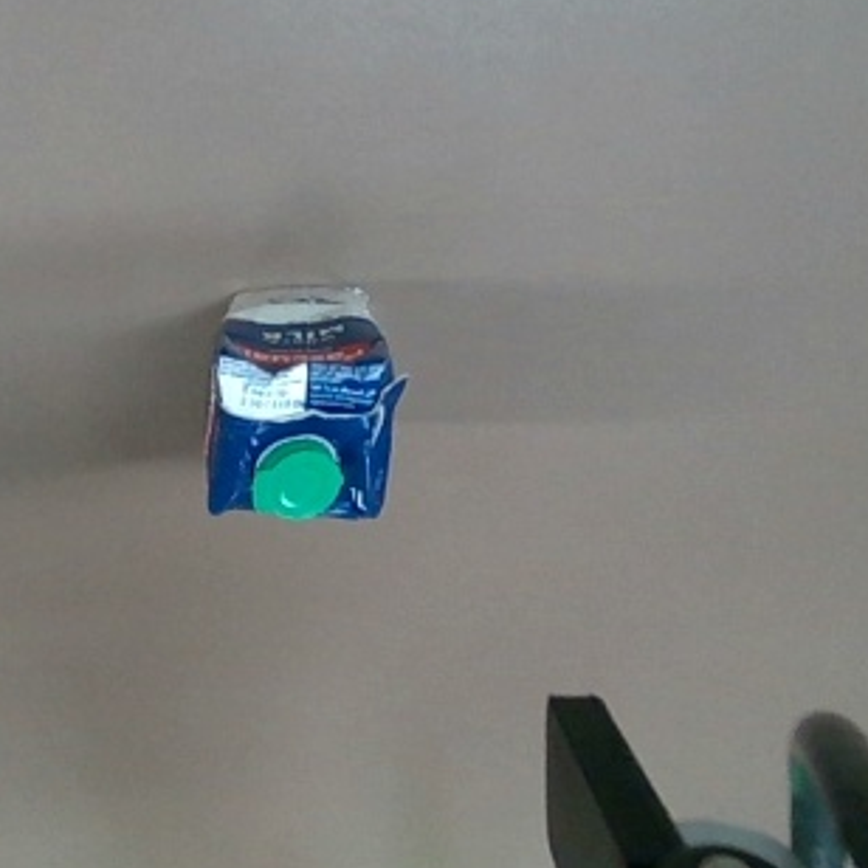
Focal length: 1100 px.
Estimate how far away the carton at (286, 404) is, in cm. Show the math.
Real size ~ 7.3 cm
Endpoints: (209, 404), (398, 404)
Size in pixels = 398 - 209 = 189 px
Depth = focal length * real size / size in pixels = 1100 * 7.3 / 189 = 42.5 cm
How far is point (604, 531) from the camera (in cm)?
63.1
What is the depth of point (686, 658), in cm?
64.8
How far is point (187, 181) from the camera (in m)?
0.592
